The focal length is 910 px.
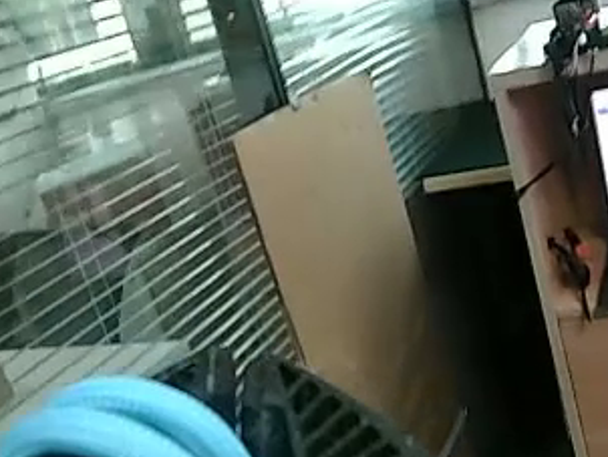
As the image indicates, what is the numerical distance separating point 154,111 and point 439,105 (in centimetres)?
79.5

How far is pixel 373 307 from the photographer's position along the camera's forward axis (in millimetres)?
1364

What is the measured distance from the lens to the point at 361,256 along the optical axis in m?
1.35

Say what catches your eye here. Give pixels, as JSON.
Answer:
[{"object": "blue strap", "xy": [115, 435]}]

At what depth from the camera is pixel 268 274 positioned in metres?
1.21

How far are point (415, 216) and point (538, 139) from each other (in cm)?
36.7

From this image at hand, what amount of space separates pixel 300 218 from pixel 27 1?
0.47 metres

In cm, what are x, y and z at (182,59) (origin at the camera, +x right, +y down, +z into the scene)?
(-14.9, -20.7, 110.5)

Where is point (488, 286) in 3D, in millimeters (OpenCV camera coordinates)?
(350, 111, 1756)

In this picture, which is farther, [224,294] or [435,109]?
[435,109]

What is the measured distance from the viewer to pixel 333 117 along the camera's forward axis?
1326mm

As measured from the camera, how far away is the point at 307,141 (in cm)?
126.0

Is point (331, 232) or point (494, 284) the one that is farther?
point (494, 284)

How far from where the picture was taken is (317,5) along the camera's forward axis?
137.5 centimetres

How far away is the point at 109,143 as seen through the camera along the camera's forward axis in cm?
99.7

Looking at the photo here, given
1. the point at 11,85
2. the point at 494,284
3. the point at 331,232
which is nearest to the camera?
the point at 11,85

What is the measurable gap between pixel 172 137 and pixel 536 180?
1.522ft

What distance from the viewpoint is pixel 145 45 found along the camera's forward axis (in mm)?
1057
